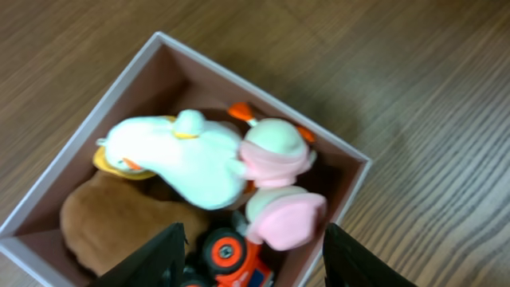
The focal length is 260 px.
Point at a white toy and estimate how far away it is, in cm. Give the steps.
Location: (183, 147)
Opposite edges: (114, 126), (234, 173)
Size in pixels = sqrt((234 - 114)^2 + (173 - 126)^2) = 129 px
Actual size ≈ 10.4 cm
Distance = focal length * actual size / size in pixels = 260 * 10.4 / 129 = 21.0 cm
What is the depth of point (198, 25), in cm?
30.5
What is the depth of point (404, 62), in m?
0.293
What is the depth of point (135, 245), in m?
0.182
